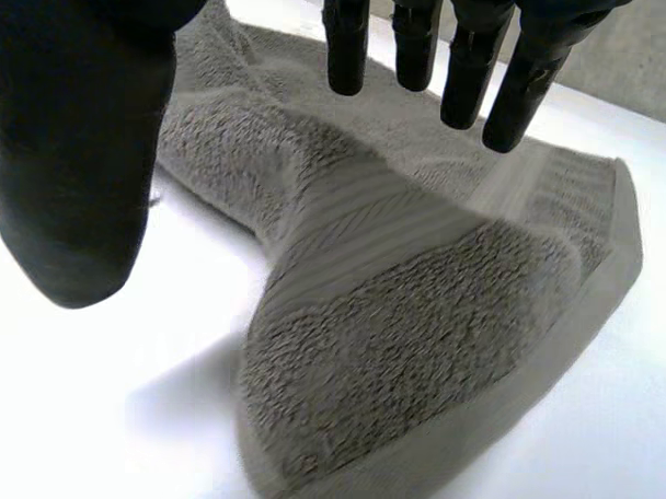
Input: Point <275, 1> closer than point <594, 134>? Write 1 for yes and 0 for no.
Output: 0
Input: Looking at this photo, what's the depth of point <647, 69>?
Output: The depth is 22.9 in.
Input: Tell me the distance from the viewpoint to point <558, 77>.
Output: Close to 26.0 in.
